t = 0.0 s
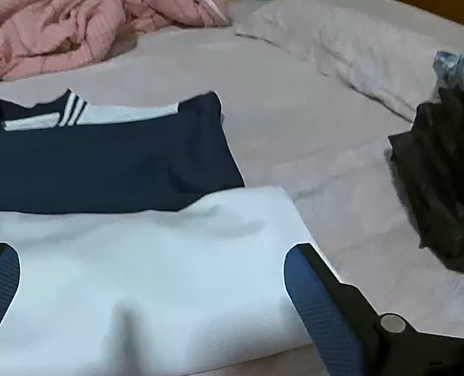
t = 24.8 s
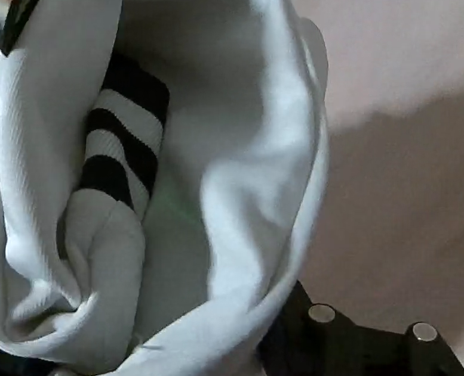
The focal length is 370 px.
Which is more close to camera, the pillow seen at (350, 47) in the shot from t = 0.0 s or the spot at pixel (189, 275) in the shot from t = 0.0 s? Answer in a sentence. Depth-wise, of the pillow seen at (350, 47) in the shot from t = 0.0 s and the spot at pixel (189, 275) in the shot from t = 0.0 s, the nearer is the spot at pixel (189, 275) in the shot from t = 0.0 s.
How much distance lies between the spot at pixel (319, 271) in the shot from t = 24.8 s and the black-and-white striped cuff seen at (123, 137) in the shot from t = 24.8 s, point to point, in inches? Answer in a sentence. The vector from the spot at pixel (319, 271) in the shot from t = 24.8 s to the black-and-white striped cuff seen at (123, 137) in the shot from t = 24.8 s has a length of 10.3 inches.
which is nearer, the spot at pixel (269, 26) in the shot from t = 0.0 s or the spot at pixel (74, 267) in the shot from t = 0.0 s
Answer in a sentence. Weighing the spot at pixel (269, 26) in the shot from t = 0.0 s against the spot at pixel (74, 267) in the shot from t = 0.0 s for camera distance, the nearer is the spot at pixel (74, 267) in the shot from t = 0.0 s.
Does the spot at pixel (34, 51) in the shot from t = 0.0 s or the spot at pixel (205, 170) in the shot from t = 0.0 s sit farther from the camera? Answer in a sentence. Given the spot at pixel (34, 51) in the shot from t = 0.0 s and the spot at pixel (205, 170) in the shot from t = 0.0 s, the farther one from the lens is the spot at pixel (34, 51) in the shot from t = 0.0 s.
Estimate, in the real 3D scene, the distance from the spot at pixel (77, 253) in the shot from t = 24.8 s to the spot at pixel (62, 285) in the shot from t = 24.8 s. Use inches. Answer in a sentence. The spot at pixel (77, 253) in the shot from t = 24.8 s and the spot at pixel (62, 285) in the shot from t = 24.8 s sit about 0.4 inches from each other.
